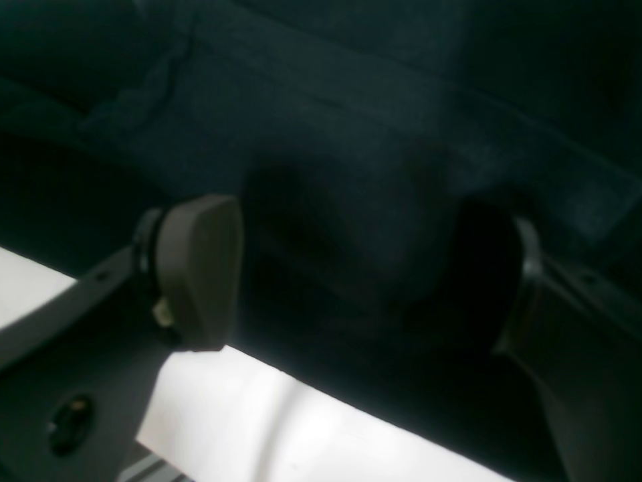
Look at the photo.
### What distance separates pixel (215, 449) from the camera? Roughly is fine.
20 centimeters or so.

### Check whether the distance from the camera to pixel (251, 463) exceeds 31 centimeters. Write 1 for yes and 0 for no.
0

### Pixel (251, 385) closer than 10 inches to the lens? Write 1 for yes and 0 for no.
1

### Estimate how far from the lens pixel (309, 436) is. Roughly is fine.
It's roughly 18 centimeters from the lens.

